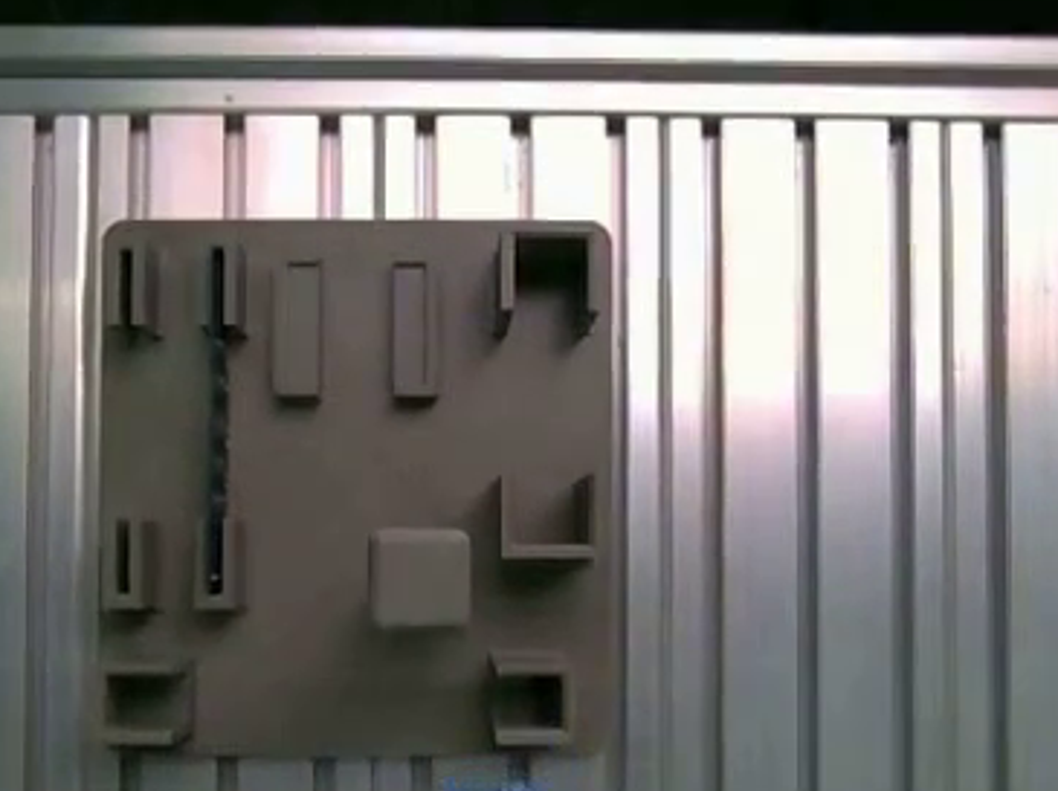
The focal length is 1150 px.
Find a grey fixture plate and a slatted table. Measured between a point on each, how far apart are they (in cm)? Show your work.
Grey fixture plate: at (357, 482), depth ≈ 46.2 cm
Slatted table: at (978, 589), depth ≈ 47.4 cm
Offset across the image ≈ 26.0 cm
Depth offset = 47.4 - 46.2 = 1.2 cm
Total distance = √(offset across the image² + depth offset²) = √(26.0² + 1.2²) = 26.0 cm
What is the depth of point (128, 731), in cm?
42.7
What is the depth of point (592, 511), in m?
0.427
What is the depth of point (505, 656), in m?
0.446
